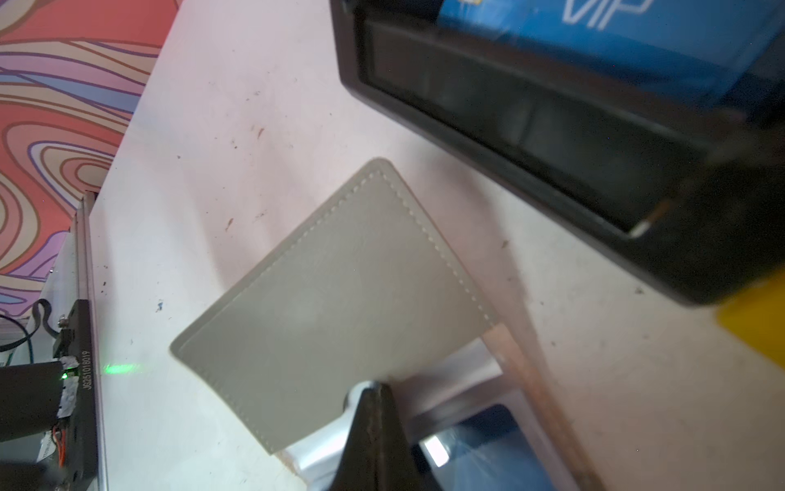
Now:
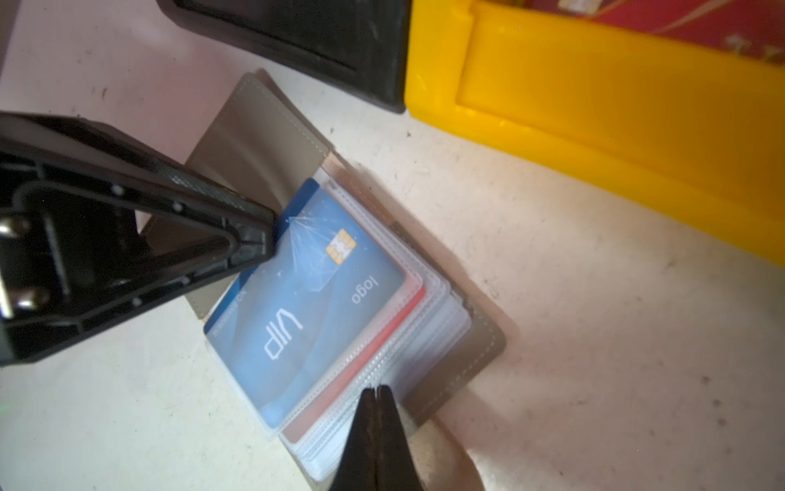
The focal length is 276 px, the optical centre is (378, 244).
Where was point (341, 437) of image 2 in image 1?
out of view
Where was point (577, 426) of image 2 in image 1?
out of view
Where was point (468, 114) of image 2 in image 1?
out of view
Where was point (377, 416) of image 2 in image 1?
on the gripper
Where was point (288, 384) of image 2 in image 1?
out of view
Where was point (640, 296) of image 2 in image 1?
out of view
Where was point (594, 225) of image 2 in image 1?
out of view
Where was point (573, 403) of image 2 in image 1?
out of view
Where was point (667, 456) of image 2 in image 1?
out of view
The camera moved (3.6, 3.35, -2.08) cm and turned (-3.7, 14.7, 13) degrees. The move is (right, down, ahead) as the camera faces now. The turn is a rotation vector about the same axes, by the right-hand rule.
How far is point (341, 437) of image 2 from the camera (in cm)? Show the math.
In image 1: out of view, so can't triangulate
Estimated depth ~ 10.8 cm
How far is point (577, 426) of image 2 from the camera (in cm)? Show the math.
In image 1: out of view, so can't triangulate
Estimated depth ~ 9.1 cm
